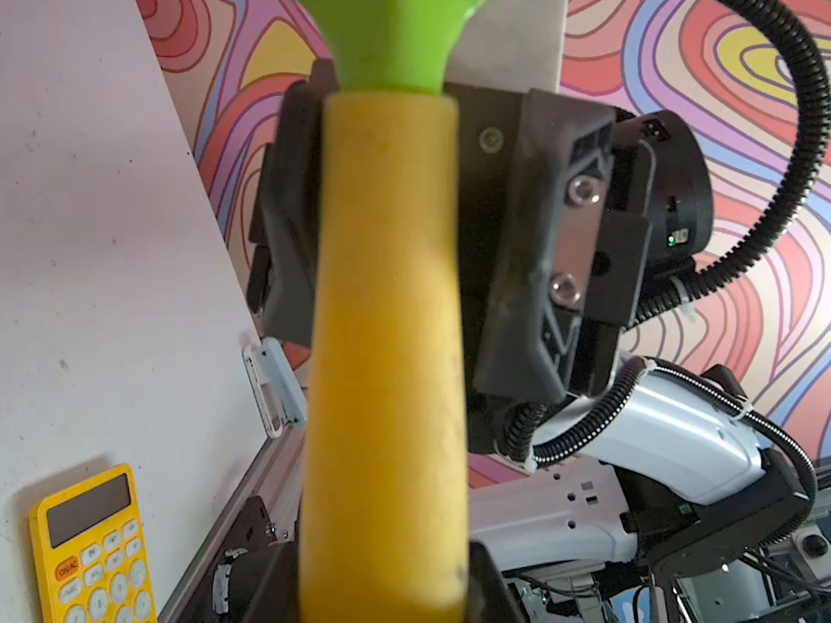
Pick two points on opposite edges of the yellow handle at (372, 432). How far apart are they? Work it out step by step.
Real size ≈ 2.1 cm
Endpoints: (308, 432), (463, 434)
Apparent size = √((463 - 308)² + (434 - 432)²) = 155 px
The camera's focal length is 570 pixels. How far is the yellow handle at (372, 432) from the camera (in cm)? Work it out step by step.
Depth = focal length · real size / apparent size = 570 · 2.1 / 155 = 7.7 cm
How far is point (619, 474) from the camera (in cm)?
43.6
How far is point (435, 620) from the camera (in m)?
0.07
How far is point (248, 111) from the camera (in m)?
0.71
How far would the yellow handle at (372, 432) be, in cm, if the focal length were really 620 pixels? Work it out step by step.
Depth = focal length · real size / apparent size = 620 · 2.1 / 155 = 8.4 cm
